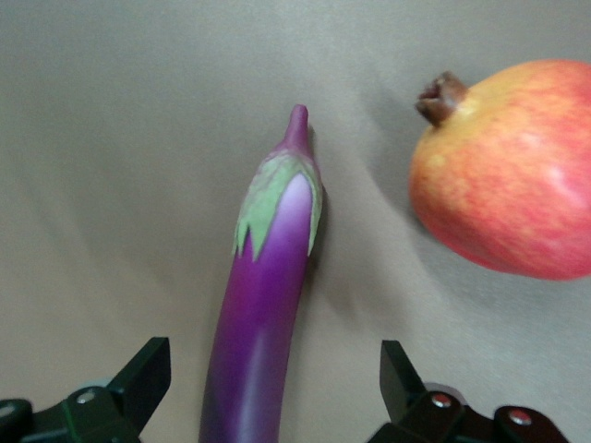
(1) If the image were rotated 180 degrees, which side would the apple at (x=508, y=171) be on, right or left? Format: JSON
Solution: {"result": "left"}
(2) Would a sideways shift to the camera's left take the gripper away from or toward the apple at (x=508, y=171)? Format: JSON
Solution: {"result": "away from"}
